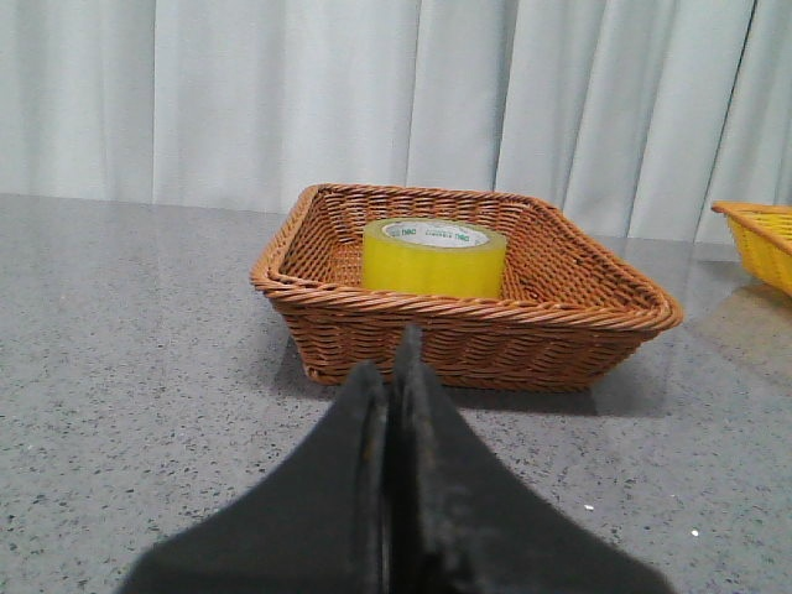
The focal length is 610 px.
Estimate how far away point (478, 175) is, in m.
0.786
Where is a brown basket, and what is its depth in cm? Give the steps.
Location: (495, 340)
Edges: (251, 281), (672, 296)
Size in pixels = sqrt((672 - 251)**2 + (296 - 281)**2) = 421 px
Actual size ~ 24.0 cm
Depth = focal length * actual size / size in pixels = 610 * 24.0 / 421 = 34.8 cm
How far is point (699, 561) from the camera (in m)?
0.243
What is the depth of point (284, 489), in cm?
7.0
